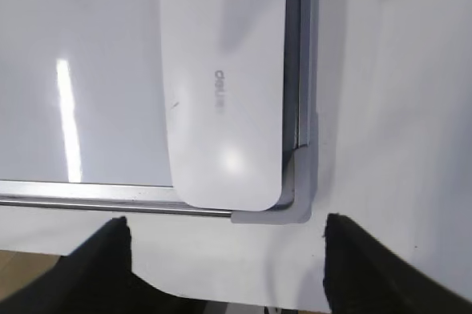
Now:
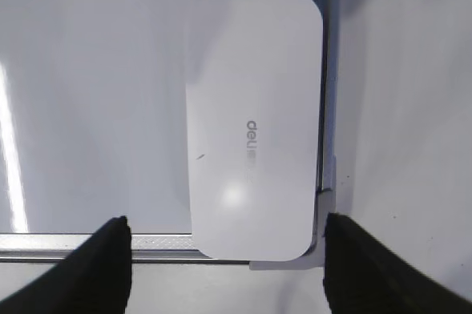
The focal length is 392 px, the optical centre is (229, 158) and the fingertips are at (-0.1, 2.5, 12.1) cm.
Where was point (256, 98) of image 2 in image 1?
[223, 49]
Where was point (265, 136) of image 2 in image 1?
[233, 86]
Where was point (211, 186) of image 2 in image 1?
[186, 135]
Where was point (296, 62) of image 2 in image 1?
[260, 14]
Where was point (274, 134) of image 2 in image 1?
[240, 83]
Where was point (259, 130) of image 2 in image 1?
[226, 79]
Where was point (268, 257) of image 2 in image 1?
[242, 207]
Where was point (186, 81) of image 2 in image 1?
[161, 31]
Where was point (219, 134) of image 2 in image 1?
[191, 84]
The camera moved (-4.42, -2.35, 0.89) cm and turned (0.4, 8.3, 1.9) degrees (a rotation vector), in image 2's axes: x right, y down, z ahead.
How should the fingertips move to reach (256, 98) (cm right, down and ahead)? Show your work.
Same point in image 1: (223, 49)
Lens distortion: small
Corrected for the turn = (223, 49) rotated by (-0.4, -8.3, -1.9) degrees = (162, 52)
Disparity in x = 162 - 256 = -94 px
Pixels from centre = 162 - 229 = -67 px
Depth = (focal length · move right - pixels from centre · move ahead) / disparity = (392 · (-4.42) - (-67) · 0.89) / (-94) = (-1732.64 - (-59.63)) / (-94) = -1673.01 / (-94) = 17.8 cm
Right of the camera = (x - centre x) · depth / focal length = (256 - 229) · 17.8 / 392 = 1.2 cm
Down from the camera = (y - centre y) · depth / focal length = (98 - 158) · 17.8 / 392 = -2.7 cm
Offset = (right, down, depth) - fingertips = (1.2, -2.7, 17.8) - (-0.1, 2.5, 12.1) = (1.3, -5.2, 5.7) cm
Between the fingers? no
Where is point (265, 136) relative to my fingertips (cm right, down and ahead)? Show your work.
Same point in image 1: (233, 86)
Lens distortion: small
Corrected for the turn = (233, 86) rotated by (-0.4, -8.3, -1.9) degrees = (174, 89)
Disparity in x = 174 - 265 = -91 px
Pixels from centre = 174 - 229 = -55 px
Depth = (focal length · move right - pixels from centre · move ahead) / disparity = (392 · (-4.42) - (-55) · 0.89) / (-91) = (-1732.64 - (-48.95)) / (-91) = -1683.69 / (-91) = 18.5 cm
Right of the camera = (x - centre x) · depth / focal length = (265 - 229) · 18.5 / 392 = 1.7 cm
Down from the camera = (y - centre y) · depth / focal length = (136 - 158) · 18.5 / 392 = -1.0 cm
Offset = (right, down, depth) - fingertips = (1.7, -1.0, 18.5) - (-0.1, 2.5, 12.1) = (1.8, -3.5, 6.4) cm
Between the fingers? no
